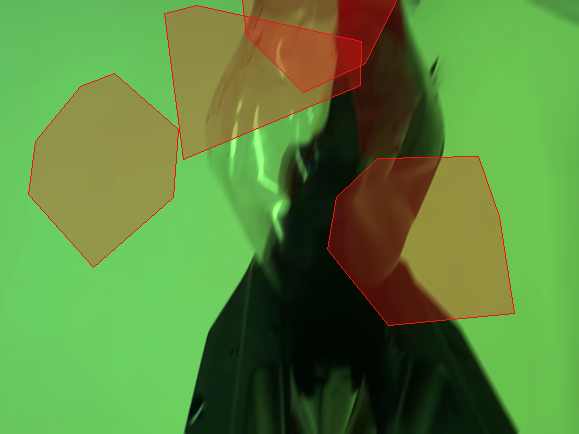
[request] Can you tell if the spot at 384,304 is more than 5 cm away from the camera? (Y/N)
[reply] Y.
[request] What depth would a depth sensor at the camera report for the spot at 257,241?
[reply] 6.6 cm.
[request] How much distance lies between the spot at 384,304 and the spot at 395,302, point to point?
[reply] 0.2 cm.
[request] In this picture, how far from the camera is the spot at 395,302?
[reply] 6.7 cm.
